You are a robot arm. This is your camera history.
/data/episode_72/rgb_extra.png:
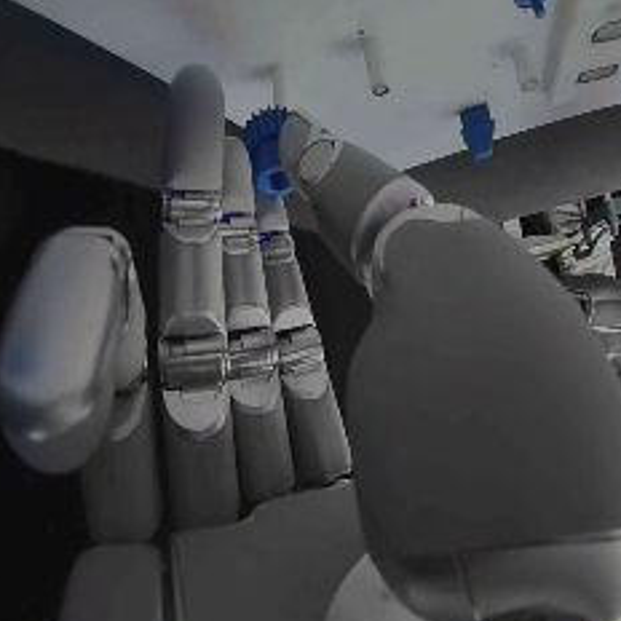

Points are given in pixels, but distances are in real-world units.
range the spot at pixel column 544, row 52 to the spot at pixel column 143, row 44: 18 centimeters
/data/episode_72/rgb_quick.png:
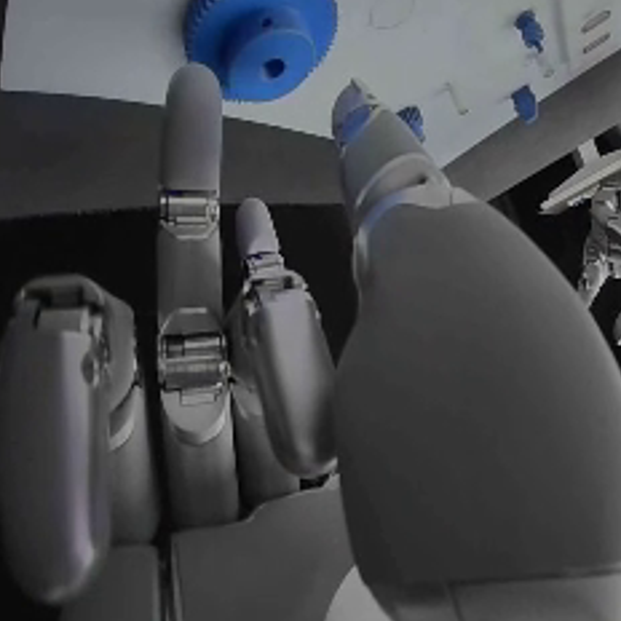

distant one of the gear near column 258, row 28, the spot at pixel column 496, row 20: The spot at pixel column 496, row 20
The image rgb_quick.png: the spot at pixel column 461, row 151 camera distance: 35 centimeters
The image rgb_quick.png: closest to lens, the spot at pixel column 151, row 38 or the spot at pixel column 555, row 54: The spot at pixel column 151, row 38
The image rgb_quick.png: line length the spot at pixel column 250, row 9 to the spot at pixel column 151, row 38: 4 centimeters
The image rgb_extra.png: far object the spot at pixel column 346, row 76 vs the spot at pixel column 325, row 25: The spot at pixel column 346, row 76
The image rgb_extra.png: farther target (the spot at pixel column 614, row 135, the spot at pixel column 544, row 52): The spot at pixel column 614, row 135
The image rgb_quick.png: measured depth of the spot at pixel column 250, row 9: 11 centimeters
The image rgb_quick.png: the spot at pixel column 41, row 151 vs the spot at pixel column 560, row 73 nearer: The spot at pixel column 41, row 151
